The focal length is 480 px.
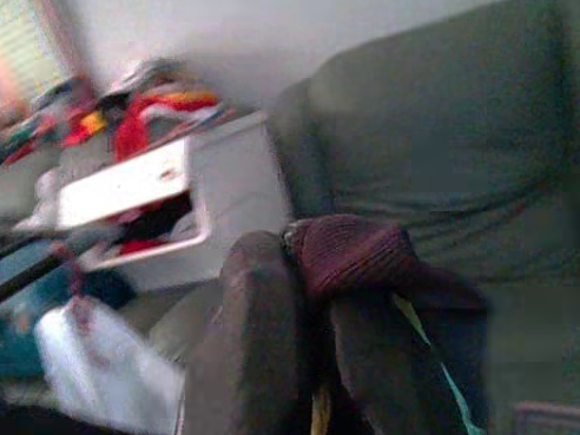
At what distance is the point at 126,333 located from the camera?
0.58 meters

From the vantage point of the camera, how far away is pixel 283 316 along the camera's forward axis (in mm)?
64

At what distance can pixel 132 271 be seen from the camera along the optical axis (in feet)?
3.06

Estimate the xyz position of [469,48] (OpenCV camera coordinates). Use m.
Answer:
(0.342, -0.322, 0.940)

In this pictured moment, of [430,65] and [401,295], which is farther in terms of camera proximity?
[430,65]

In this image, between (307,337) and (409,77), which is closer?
(307,337)

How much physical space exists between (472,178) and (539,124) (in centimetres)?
15.5

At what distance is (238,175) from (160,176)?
168mm

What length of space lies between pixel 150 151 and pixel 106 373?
1.474ft

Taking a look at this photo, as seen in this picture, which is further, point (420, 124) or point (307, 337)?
point (420, 124)

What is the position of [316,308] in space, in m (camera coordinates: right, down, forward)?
(0.004, 0.013, 0.070)

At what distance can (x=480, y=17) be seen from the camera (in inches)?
37.36

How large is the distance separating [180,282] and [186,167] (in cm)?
24.0

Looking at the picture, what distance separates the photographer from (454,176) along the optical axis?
0.96m

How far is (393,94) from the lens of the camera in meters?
0.98

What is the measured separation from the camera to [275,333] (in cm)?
6.2

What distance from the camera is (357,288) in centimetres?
7.0

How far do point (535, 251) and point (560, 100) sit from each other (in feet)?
0.95

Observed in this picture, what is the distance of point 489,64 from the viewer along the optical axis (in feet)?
3.04

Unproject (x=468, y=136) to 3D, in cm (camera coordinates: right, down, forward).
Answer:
(34.3, -15.6, 94.4)

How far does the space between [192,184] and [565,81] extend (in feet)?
2.37
